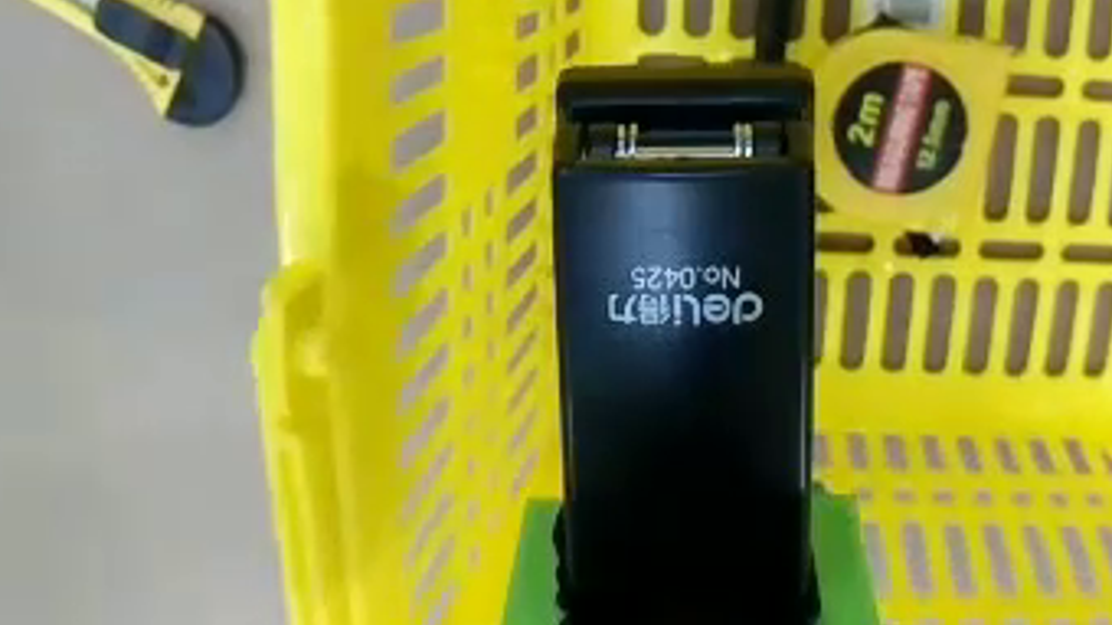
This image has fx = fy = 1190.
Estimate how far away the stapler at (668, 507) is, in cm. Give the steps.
Actual size ≈ 2.4 cm
Endpoints: (564, 507), (806, 507)
Size in pixels = 806 - 564 = 242 px
Depth = focal length * actual size / size in pixels = 1190 * 2.4 / 242 = 11.8 cm
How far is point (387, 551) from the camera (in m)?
0.217
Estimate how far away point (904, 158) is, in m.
0.339
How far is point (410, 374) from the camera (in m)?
0.223
